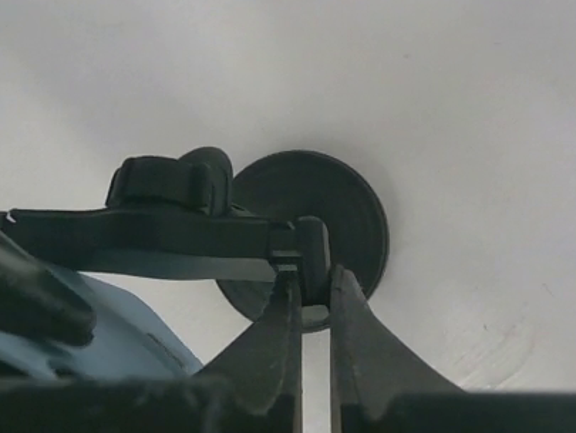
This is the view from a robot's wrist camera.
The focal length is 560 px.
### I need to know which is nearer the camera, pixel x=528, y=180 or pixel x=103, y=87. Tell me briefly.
Pretty sure it's pixel x=528, y=180.

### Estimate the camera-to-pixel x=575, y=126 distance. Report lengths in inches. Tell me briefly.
It's 13.0 inches away.

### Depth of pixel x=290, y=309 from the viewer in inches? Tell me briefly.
It's roughly 4.4 inches from the lens.

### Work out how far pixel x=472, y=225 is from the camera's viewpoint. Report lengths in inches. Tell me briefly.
It's roughly 13.1 inches from the lens.

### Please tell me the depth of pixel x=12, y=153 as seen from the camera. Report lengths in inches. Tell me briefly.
Depth: 15.7 inches.

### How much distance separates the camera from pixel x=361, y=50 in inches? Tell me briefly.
Approximately 14.3 inches.

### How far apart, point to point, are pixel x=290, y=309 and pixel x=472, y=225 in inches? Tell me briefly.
Around 9.8 inches.

